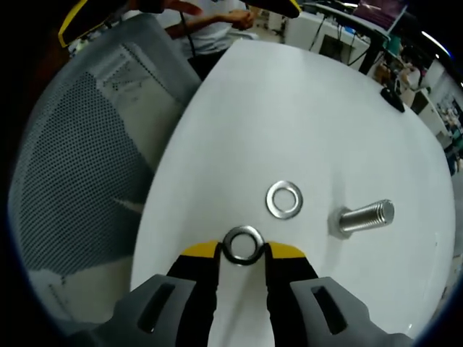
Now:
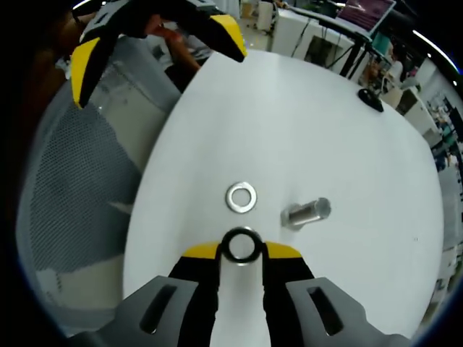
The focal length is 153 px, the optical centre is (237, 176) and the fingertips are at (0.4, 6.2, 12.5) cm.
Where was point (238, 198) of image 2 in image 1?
[281, 201]
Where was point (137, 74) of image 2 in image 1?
[153, 57]
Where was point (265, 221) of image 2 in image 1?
[311, 228]
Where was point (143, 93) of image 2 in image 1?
[159, 81]
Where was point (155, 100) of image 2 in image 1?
[172, 89]
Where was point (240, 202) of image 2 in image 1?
[283, 205]
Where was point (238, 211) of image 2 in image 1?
[279, 216]
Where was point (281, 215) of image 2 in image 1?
[328, 220]
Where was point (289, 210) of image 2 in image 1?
[338, 215]
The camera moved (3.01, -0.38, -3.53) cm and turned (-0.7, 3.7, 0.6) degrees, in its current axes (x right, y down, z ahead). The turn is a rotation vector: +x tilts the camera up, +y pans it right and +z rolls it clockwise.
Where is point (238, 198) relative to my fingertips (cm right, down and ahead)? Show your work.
Same point in image 1: (281, 201)
Lens distortion: small
Corrected for the turn = (281, 201) rotated by (0.7, -3.7, -0.6) degrees = (271, 198)
Disparity in x = 271 - 238 = 33 px
Pixels from centre = 271 - 237 = 34 px
Depth = (focal length * move right - pixels from centre * move ahead) / disparity = (153 * 3.01 - 34 * (-3.53)) / 33 = (460.53 - (-120.02)) / 33 = 580.55 / 33 = 17.6 cm
Right of the camera = (x - centre x) * depth / focal length = (238 - 237) * 17.6 / 153 = 0.1 cm
Down from the camera = (y - centre y) * depth / focal length = (198 - 176) * 17.6 / 153 = 2.5 cm
From the fingertips = (right, down, depth) - fingertips = (0.1, 2.5, 17.6) - (0.4, 6.2, 12.5) = (-0.3, -3.7, 5.1) cm
Would the fingertips close on that exact spot? no
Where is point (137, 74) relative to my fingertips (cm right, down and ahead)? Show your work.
Same point in image 1: (153, 57)
Lens distortion: too large to triangulate
Depth by eye ≈ 15.8 cm
Right of the camera ≈ -15.3 cm
Down from the camera ≈ -15.6 cm
From the fingertips = (right, down, depth) - fingertips = (-15.3, -15.6, 15.8) - (0.4, 6.2, 12.5) = (-15.7, -21.8, 3.3) cm
Would the fingertips close on that exact spot? no
